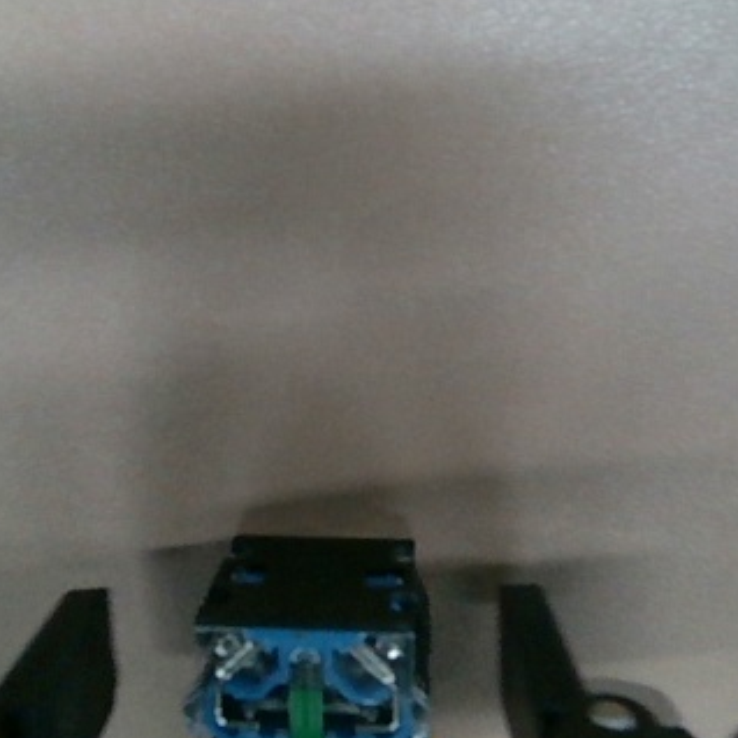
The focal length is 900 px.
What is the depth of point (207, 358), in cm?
14.8
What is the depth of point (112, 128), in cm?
14.0
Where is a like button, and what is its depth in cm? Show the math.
Position in the image: (309, 699)
Endpoints: (191, 691), (428, 691)
Size in pixels = 428 - 191 = 237 px
Physical size ≈ 3.5 cm
Depth = focal length × physical size / size in pixels = 900 × 3.5 / 237 = 13.3 cm
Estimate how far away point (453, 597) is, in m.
0.15
